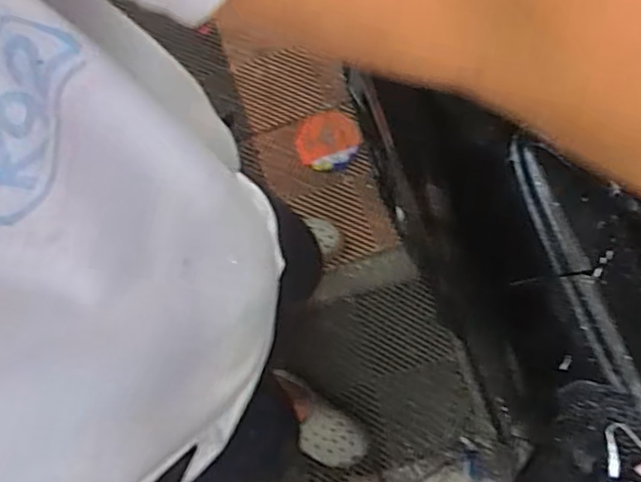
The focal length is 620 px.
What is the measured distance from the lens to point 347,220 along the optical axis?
61.48 inches

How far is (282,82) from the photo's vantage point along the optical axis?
1.639m

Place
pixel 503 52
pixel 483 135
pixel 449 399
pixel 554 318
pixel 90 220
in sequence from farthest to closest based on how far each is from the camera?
pixel 449 399 → pixel 483 135 → pixel 554 318 → pixel 90 220 → pixel 503 52

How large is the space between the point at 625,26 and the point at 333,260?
138.9 cm

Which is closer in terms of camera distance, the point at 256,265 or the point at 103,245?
the point at 103,245

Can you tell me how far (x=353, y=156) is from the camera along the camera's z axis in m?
1.578

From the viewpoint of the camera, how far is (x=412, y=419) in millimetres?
1443

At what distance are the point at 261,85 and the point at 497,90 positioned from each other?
150.0 cm

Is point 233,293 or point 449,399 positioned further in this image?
point 449,399

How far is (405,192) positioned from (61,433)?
78.7 cm

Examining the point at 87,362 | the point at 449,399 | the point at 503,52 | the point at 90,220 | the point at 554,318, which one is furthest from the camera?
the point at 449,399

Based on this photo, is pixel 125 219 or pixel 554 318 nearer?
pixel 125 219

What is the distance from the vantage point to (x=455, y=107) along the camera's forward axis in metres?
0.873

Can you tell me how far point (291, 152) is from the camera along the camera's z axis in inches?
63.40

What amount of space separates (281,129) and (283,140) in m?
0.033

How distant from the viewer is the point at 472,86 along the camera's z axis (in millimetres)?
211

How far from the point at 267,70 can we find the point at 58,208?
1436mm

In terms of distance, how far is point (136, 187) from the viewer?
1.003ft

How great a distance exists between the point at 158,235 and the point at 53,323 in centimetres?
7.5

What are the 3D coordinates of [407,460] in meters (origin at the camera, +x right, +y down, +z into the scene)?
(0.207, 0.495, 1.414)

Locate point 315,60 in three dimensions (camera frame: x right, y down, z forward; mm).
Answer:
(-4, -470, 1590)

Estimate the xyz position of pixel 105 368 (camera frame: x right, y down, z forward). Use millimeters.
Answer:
(-109, 66, 349)

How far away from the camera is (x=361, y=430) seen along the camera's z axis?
1.446 metres
